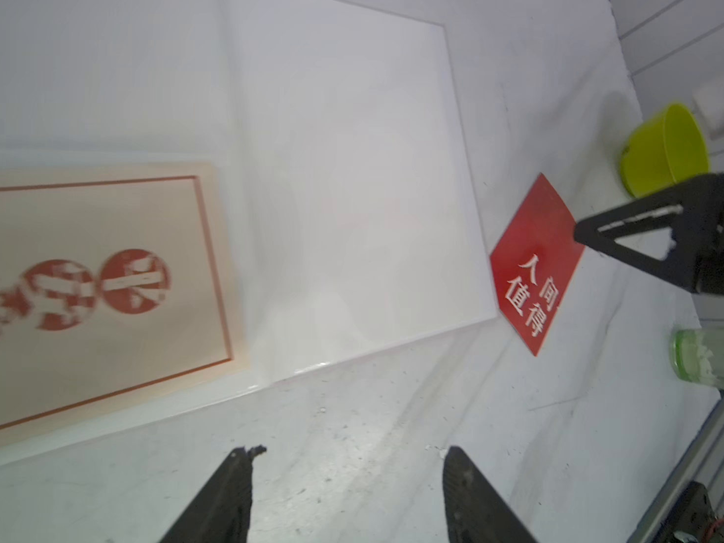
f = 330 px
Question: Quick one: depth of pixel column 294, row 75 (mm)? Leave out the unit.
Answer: 208

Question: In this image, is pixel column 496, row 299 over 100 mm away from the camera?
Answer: Yes.

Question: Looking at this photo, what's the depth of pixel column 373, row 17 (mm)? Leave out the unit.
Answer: 251

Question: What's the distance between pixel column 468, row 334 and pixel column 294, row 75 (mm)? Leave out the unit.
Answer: 217

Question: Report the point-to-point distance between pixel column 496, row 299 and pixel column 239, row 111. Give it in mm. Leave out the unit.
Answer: 237

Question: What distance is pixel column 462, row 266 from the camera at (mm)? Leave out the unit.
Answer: 272

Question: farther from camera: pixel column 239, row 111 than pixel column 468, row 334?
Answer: No.

